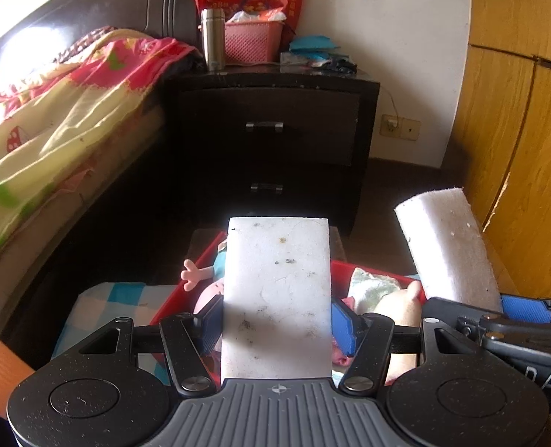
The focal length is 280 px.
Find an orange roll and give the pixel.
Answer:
[3, 362]

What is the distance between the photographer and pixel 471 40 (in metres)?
0.647

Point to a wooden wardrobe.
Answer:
[527, 138]

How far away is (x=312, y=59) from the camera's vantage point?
0.682 m

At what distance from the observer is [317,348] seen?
122 millimetres

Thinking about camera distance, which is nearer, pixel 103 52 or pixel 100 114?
pixel 100 114

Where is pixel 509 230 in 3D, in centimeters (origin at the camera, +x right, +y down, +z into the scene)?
(66.1, 0.7, 57.2)

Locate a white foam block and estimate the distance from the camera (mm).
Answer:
[278,296], 134 mm

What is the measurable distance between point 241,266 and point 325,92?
1.839 ft

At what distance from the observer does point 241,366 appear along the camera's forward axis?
120 mm

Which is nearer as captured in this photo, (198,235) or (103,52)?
(198,235)

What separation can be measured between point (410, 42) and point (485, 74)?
295 mm

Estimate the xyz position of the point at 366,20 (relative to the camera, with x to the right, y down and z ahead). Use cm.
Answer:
(31.6, -72.5, 73.8)

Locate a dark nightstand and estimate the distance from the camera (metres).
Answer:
(276, 130), 0.640 metres

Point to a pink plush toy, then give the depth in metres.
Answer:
(191, 275), 0.290 metres

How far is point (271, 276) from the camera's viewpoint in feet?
0.457

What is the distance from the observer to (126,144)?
52.8 cm

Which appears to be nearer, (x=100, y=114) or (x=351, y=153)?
(x=100, y=114)

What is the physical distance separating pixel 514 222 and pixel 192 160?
928mm

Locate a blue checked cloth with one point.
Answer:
(110, 303)

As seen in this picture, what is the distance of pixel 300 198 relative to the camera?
2.566 feet

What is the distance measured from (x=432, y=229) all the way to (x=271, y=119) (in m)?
0.583

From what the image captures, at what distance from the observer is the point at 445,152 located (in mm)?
986
